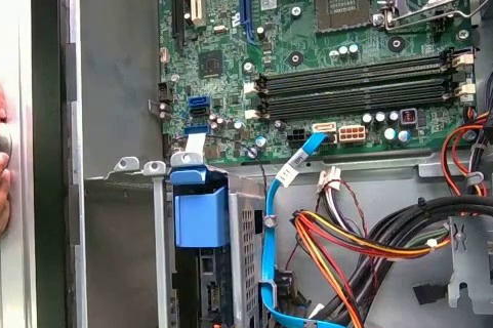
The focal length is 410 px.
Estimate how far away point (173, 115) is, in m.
0.369
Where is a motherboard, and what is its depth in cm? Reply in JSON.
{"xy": [288, 44], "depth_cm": 33.9}
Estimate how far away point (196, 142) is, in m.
0.299
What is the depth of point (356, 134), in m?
0.310
